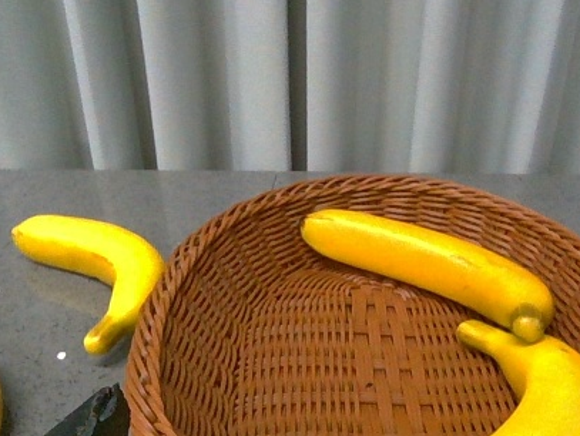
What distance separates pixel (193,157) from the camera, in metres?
About 0.668m.
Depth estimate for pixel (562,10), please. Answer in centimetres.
About 56.5cm.
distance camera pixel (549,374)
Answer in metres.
About 0.267m.
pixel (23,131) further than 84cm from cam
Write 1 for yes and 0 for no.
0
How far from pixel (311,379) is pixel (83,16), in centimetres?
About 45.6cm.
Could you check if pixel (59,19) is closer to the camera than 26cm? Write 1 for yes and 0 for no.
0
